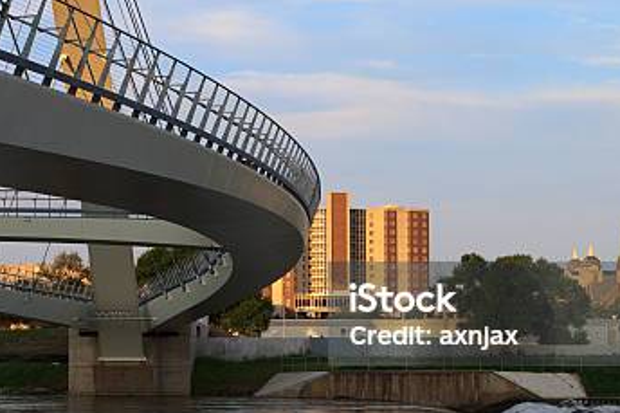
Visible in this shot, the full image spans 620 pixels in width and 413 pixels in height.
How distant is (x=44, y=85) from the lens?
2763cm

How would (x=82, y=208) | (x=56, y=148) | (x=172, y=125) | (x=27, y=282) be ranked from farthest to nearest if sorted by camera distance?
(x=27, y=282) > (x=82, y=208) > (x=172, y=125) > (x=56, y=148)

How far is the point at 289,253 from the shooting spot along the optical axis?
55611 mm

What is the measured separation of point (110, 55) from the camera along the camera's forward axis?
98.8 ft

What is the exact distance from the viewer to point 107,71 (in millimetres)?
29684

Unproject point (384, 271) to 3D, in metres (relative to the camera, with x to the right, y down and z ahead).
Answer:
(3.53, 3.07, 79.73)

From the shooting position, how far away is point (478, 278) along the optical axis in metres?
79.3

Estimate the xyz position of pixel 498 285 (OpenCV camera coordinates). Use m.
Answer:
(8.81, 3.71, 79.18)

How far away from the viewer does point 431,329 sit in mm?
76157

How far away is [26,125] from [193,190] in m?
9.61

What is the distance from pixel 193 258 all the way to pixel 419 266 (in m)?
13.2

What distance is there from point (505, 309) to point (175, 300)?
628 inches

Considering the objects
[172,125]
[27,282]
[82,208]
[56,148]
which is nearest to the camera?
[56,148]

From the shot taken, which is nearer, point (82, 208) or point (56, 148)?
point (56, 148)

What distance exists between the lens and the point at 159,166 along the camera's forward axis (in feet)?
109

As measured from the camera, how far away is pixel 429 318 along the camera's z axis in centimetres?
7784

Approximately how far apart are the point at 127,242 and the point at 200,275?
893 cm

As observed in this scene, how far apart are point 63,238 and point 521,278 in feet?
84.7

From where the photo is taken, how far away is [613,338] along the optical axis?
78.1 m

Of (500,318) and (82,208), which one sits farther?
(500,318)

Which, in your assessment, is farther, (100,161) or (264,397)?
(264,397)

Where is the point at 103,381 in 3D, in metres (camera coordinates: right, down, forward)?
(-9.47, 8.03, 76.83)

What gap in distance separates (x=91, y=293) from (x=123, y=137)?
4414 centimetres
